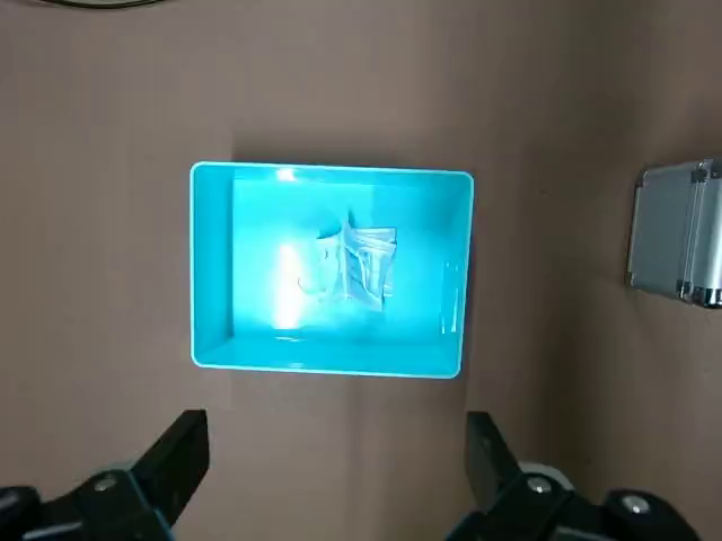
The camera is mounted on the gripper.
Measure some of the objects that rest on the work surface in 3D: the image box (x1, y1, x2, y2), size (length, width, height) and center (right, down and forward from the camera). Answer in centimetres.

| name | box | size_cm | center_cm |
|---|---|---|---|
| blue plastic tray | [191, 162, 474, 378] | [32.5, 24.6, 8.7] | [-3.6, -0.4, 55.9] |

